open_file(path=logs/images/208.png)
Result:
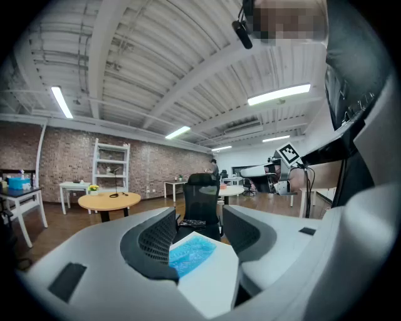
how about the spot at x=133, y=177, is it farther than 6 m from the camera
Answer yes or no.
No
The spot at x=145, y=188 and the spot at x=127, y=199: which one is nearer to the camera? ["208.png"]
spot at x=127, y=199
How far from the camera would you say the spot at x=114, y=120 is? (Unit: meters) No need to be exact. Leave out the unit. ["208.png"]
2.7
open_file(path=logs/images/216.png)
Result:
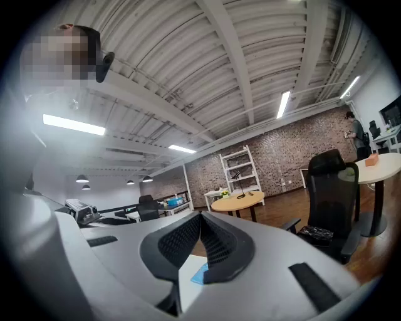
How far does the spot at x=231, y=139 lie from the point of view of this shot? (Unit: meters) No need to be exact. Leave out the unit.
3.7
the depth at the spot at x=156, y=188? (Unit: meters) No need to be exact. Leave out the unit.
6.0
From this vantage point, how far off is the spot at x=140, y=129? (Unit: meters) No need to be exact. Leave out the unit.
2.3
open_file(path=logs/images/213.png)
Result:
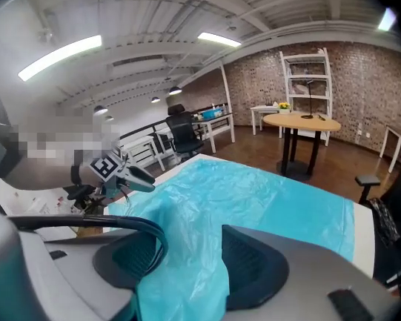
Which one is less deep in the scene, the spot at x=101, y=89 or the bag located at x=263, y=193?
bag located at x=263, y=193
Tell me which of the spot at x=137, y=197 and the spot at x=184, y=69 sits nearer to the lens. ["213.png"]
spot at x=137, y=197
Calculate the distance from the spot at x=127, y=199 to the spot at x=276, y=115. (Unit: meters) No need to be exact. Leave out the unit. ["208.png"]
4.6
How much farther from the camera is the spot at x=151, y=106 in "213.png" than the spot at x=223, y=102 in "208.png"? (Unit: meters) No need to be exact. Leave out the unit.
3.5
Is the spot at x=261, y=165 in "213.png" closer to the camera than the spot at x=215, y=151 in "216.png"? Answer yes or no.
Yes
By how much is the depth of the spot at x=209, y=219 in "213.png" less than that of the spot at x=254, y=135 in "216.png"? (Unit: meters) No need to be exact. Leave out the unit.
3.0
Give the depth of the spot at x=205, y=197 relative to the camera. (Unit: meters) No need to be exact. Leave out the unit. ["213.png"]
0.4
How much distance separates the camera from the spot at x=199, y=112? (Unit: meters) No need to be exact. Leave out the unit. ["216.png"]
2.4
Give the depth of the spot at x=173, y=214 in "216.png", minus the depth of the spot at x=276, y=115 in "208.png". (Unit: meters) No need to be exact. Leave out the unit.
-0.5
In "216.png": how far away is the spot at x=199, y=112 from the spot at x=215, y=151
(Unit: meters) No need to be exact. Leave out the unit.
2.0
